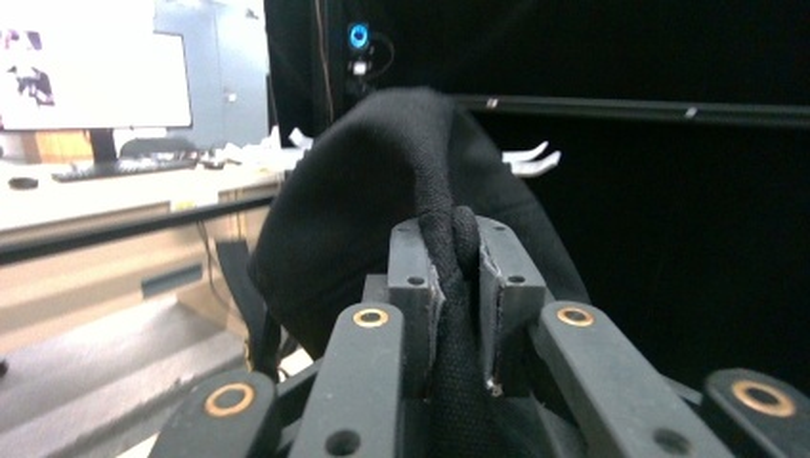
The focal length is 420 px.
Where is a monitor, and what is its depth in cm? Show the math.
Location: (96, 83)
Edges: (93, 145), (96, 35)
Size in the image = √((96 - 93)² + (145 - 35)²) = 110 px
Actual size ≈ 37.8 cm
Depth = focal length · actual size / size in the image = 420 · 37.8 / 110 = 144.3 cm
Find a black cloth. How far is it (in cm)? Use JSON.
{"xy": [335, 216], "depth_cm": 16.4}
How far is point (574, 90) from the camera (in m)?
1.079
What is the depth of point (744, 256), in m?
0.971
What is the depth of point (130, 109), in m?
1.486
